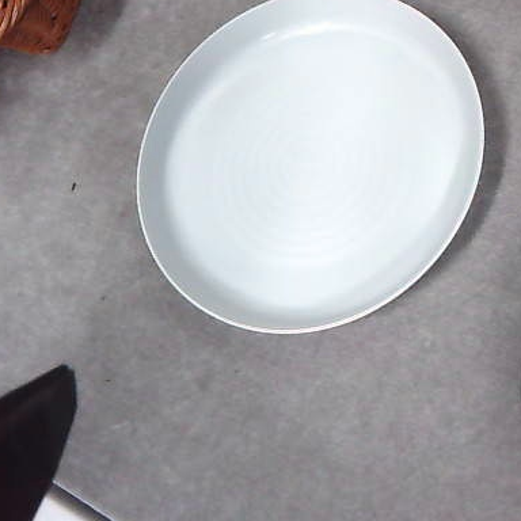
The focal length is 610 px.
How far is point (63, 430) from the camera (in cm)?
11.9
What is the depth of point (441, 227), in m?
0.28
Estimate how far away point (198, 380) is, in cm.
31.7
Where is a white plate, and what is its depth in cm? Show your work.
Pixel: (311, 158)
Edge pixels: (140, 160), (480, 160)
Size in the image = 480 - 140 = 340 px
Actual size ≈ 18.4 cm
Depth = focal length × actual size / size in the image = 610 × 18.4 / 340 = 33.0 cm
